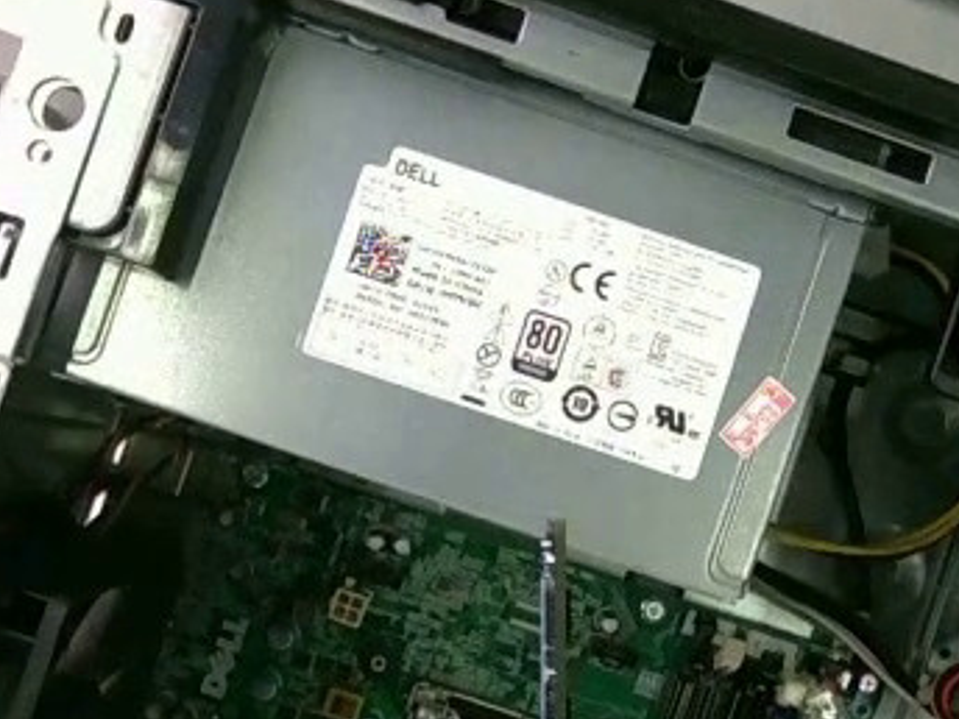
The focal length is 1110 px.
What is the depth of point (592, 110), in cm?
20.6
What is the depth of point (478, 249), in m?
0.21
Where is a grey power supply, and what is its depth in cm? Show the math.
Pixel: (494, 299)
Edges: (220, 201), (803, 408)
Span in the image = √((803 − 220)² + (408 − 201)²) = 619 px
Real span ≈ 11.6 cm
Depth = focal length × real span / span in the image = 1110 × 11.6 / 619 = 20.8 cm
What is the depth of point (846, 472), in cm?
35.8
